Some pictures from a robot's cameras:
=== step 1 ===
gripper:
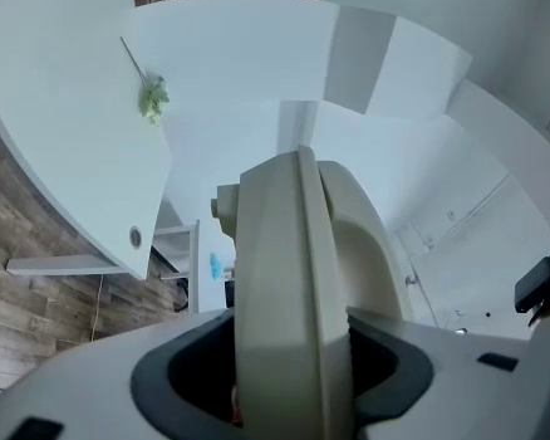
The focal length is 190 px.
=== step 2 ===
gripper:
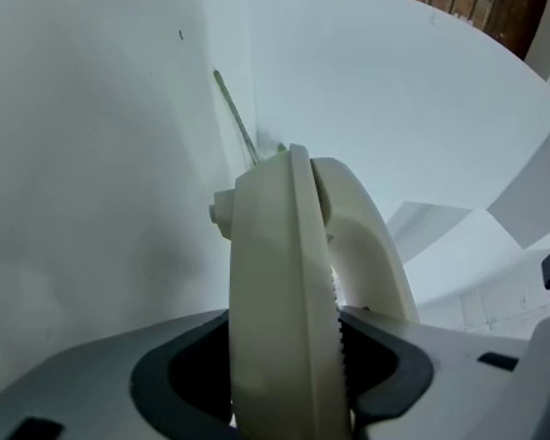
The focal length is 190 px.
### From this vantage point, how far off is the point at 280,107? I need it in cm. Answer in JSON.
{"value_cm": 28.2}

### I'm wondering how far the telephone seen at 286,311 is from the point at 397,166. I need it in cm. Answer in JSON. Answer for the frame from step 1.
{"value_cm": 149.3}

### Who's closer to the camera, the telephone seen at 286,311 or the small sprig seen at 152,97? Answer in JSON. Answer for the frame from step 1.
{"value": "telephone"}

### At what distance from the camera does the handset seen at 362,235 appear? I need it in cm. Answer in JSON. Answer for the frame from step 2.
{"value_cm": 10.6}

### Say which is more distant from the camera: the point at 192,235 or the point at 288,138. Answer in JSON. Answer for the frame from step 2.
{"value": "point at 288,138"}

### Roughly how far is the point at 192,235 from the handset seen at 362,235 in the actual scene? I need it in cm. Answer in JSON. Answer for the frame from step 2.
{"value_cm": 11.8}

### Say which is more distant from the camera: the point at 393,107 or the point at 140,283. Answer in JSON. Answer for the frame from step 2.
{"value": "point at 393,107"}

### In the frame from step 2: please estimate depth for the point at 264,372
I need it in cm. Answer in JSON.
{"value_cm": 6.9}

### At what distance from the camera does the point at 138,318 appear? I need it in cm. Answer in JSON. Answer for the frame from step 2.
{"value_cm": 8.0}

